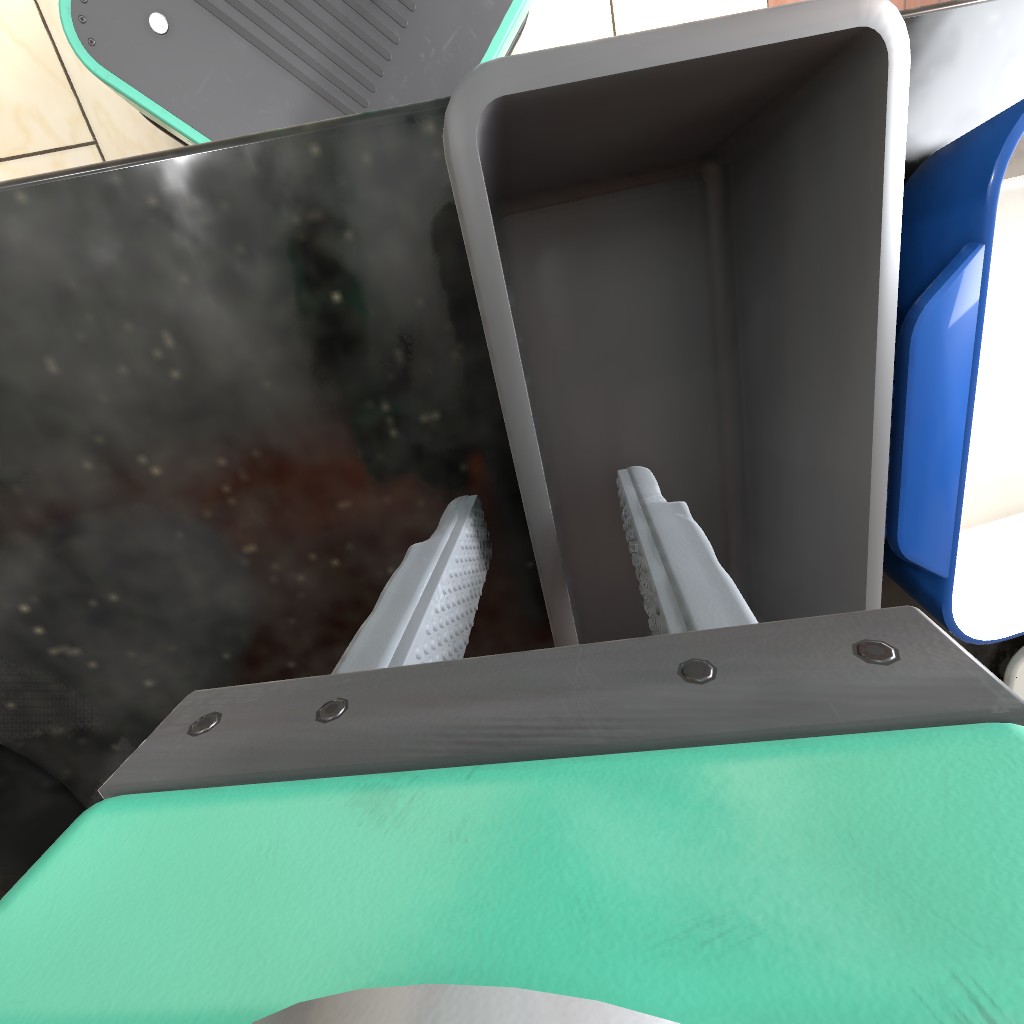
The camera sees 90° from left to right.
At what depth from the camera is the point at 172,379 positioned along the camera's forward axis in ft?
0.63

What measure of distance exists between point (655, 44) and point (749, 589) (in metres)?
0.23

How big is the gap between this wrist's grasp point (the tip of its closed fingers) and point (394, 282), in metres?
0.11

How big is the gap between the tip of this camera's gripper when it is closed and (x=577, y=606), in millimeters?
87

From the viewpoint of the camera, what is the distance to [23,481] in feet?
0.64

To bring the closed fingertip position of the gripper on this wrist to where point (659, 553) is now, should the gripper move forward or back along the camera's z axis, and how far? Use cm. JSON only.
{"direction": "back", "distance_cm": 7.0}

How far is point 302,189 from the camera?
181 millimetres

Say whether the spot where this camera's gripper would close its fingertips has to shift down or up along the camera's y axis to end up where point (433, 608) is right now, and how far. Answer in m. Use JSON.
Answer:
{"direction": "down", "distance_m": 0.022}

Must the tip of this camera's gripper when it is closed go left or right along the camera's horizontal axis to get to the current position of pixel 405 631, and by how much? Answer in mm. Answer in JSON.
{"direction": "left", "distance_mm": 37}

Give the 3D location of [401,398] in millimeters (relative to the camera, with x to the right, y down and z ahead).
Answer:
(-45, -47, 210)

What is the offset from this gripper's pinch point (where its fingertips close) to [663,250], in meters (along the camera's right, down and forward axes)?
(0.047, -0.106, 0.023)

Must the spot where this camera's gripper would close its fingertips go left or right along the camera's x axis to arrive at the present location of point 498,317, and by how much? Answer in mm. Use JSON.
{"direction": "left", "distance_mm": 18}

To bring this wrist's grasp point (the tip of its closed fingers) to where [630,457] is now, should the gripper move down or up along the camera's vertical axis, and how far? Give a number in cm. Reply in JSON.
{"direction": "up", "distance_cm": 2.5}

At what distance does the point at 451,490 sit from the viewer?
0.745ft

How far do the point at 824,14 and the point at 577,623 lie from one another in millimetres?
229

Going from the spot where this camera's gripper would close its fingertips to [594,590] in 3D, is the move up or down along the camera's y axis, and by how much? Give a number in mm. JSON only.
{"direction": "down", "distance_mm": 39}

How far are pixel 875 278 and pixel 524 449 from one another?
0.12 metres

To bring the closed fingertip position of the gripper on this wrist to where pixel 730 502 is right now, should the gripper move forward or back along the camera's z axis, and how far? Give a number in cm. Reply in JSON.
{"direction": "forward", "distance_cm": 6.6}

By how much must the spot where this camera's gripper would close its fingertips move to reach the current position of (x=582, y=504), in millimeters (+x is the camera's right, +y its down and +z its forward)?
(18, -4, 53)

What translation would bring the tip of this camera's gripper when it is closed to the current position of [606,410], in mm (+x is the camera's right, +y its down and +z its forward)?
(27, -45, 40)
